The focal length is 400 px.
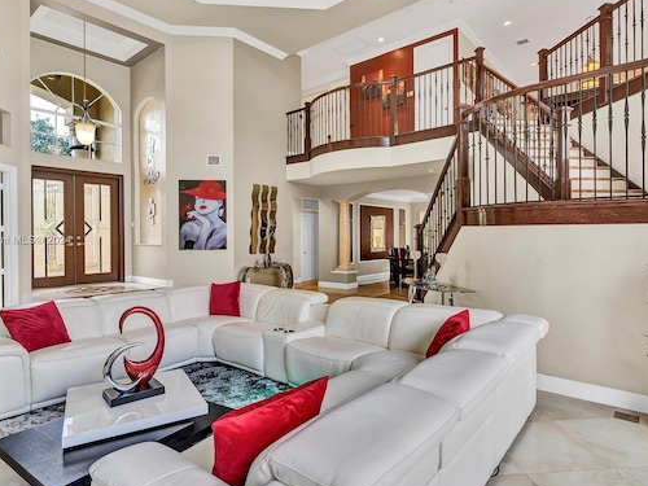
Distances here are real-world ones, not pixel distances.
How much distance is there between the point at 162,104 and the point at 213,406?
6198mm

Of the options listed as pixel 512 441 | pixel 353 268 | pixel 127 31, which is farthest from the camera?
pixel 353 268

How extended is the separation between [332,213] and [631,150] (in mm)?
6189

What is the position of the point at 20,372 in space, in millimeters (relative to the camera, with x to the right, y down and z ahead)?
(-2145, 914, 2824)

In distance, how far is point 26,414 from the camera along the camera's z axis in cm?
289

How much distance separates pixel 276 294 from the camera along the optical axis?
417 cm

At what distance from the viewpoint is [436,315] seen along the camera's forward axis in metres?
3.09

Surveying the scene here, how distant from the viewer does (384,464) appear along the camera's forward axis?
3.33 ft

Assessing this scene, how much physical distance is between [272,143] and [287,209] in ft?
4.43

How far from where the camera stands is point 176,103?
6959mm

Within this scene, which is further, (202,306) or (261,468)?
(202,306)

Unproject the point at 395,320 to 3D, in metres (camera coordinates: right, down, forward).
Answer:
(0.58, 0.63, 3.27)

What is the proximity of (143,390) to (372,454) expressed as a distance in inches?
73.2

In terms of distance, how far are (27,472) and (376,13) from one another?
7292mm

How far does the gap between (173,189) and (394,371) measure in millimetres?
5628

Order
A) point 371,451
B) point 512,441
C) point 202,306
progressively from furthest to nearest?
point 202,306
point 512,441
point 371,451

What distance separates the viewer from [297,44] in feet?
25.7

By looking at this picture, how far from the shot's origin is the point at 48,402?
9.85 ft

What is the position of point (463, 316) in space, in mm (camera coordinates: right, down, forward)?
(942, 500, 2741)

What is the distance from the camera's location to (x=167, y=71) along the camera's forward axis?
6970 mm

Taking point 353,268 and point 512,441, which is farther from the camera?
point 353,268

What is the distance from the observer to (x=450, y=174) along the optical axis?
506 centimetres
